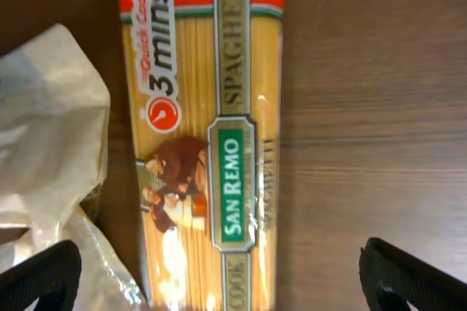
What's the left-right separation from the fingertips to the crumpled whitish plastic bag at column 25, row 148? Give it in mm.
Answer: 122 mm left
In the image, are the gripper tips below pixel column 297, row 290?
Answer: no
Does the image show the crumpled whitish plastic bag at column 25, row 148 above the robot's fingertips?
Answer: yes
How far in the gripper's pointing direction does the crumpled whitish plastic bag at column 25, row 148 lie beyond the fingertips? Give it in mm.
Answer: 82 mm
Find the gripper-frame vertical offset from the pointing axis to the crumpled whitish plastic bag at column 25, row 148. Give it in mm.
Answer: 2 mm up
